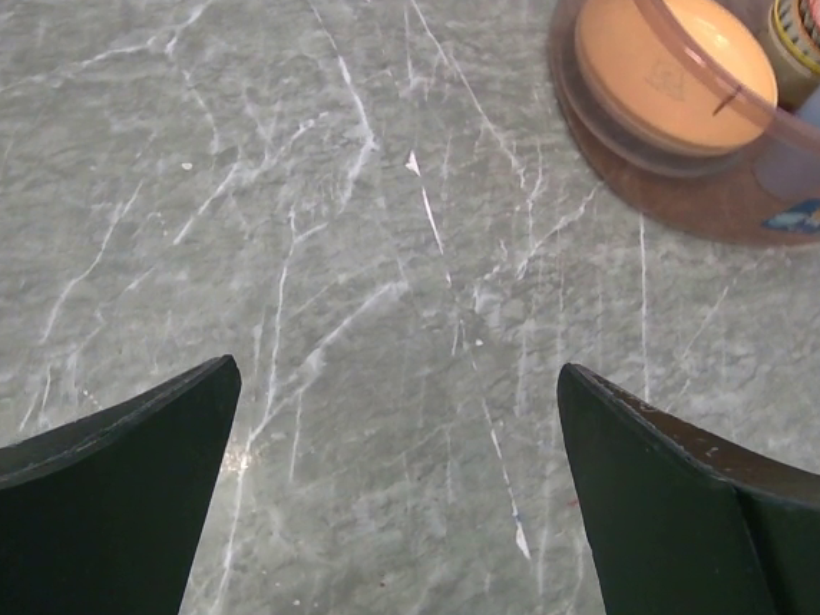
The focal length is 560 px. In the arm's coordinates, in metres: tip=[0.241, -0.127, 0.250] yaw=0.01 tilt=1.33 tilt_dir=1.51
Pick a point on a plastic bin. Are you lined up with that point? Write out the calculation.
Plastic bin: pixel (708, 195)
Where the gripper would land if lowered straight down: (314, 486)
Error right in the picture ≈ 0.293 m
Error up in the picture ≈ 0.232 m
Picture right, in the arm's axes = (cos(yaw), sin(yaw)) = (cos(0.01), sin(0.01)) = (1.000, 0.010)
Picture up, in the arm's axes = (-sin(yaw), cos(yaw)) = (-0.010, 1.000)
Move = error right × picture right + error up × picture up = 0.293 × (1.000, 0.010) + 0.232 × (-0.010, 1.000) = (0.291, 0.235) m
Goal = tip + move = (0.241, -0.127) + (0.291, 0.235) = (0.532, 0.108) m
Length of the move = √(0.291² + 0.235²) = 0.374 m
Lined up (within 0.02 m)? 0.374 ≥ 0.02, so no
